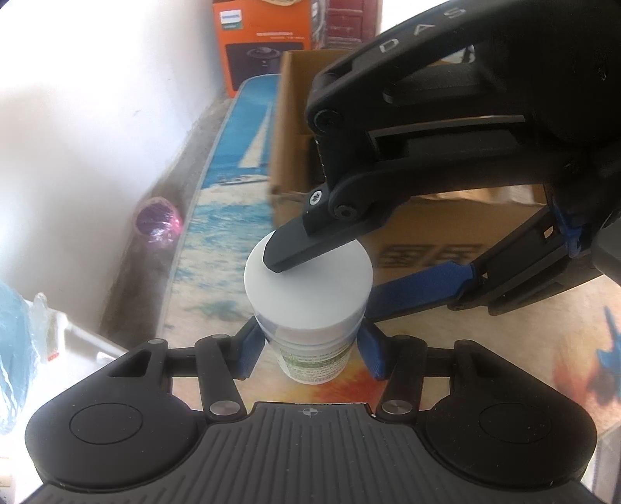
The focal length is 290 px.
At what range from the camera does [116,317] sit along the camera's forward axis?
79.1 cm

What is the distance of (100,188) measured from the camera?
690 millimetres

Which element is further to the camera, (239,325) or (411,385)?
(239,325)

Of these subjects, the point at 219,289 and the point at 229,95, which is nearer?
the point at 219,289

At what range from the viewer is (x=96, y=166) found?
64.9cm

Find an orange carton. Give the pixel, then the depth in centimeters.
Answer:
(268, 42), 102.8 centimeters

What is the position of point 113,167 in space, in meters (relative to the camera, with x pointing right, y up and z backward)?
(-0.628, 0.281, -0.733)

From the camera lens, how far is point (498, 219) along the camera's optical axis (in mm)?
189

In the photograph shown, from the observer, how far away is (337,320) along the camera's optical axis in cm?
9.9

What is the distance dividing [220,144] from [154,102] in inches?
30.20

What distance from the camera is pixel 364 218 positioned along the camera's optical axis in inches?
3.86

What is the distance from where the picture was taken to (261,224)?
30.6cm

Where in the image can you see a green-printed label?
(315, 362)

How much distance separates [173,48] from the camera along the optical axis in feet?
2.758

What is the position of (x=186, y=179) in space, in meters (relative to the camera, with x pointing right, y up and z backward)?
(-0.501, 0.307, -1.059)

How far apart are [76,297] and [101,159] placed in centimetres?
41.8

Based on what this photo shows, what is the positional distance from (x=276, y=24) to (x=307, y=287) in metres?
1.305

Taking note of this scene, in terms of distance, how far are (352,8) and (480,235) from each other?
6.579 feet

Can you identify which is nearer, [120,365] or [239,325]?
[120,365]
